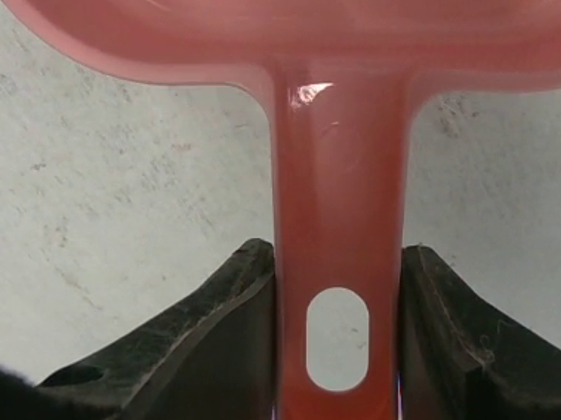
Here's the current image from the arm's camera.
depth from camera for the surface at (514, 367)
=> around 2.9 in
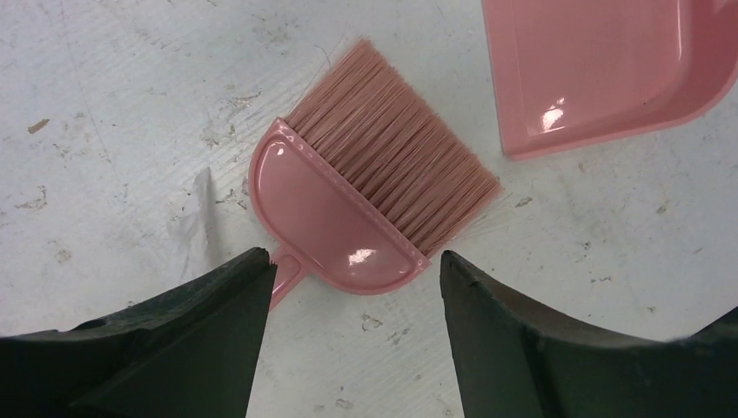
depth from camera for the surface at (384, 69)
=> around 8.2 in
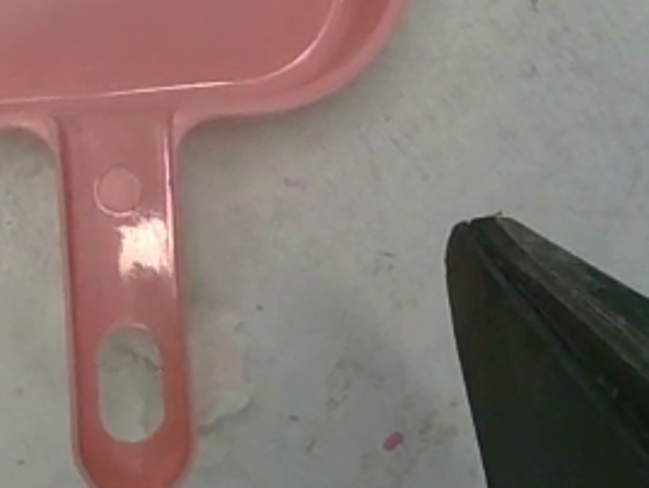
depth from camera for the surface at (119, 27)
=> around 9.8 in
